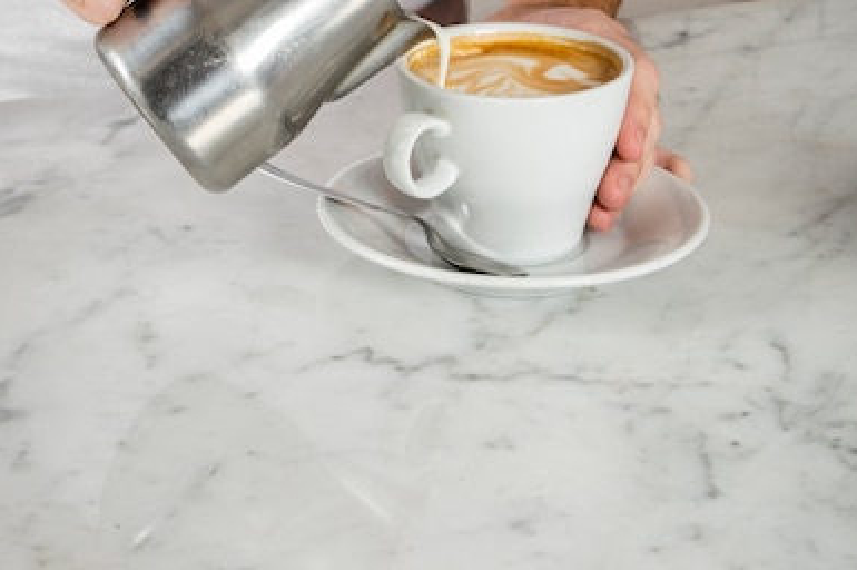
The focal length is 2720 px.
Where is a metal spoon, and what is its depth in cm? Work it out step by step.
Pixel: (404, 214)
Edge pixels: (261, 163), (524, 277)
Apparent size = √((524 - 261)² + (277 - 163)²) = 287 px
Physical size ≈ 11.9 cm
Distance from the camera = focal length · physical size / apparent size = 2720 · 11.9 / 287 = 112.8 cm
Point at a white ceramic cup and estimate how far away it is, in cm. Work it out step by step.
Pixel: (508, 148)
Edge pixels: (395, 185), (626, 101)
Apparent size = √((626 - 395)² + (185 - 101)²) = 246 px
Physical size ≈ 10.1 cm
Distance from the camera = focal length · physical size / apparent size = 2720 · 10.1 / 246 = 111.7 cm
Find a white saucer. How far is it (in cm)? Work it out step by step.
Pixel: (597, 259)
Edge pixels: (326, 228), (700, 241)
Apparent size = √((700 - 326)² + (241 - 228)²) = 374 px
Physical size ≈ 15.6 cm
Distance from the camera = focal length · physical size / apparent size = 2720 · 15.6 / 374 = 113.5 cm
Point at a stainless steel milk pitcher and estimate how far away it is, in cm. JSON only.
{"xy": [257, 43], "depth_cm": 104.0}
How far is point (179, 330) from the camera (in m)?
1.086
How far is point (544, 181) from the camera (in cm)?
110.7
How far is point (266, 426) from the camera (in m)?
1.015
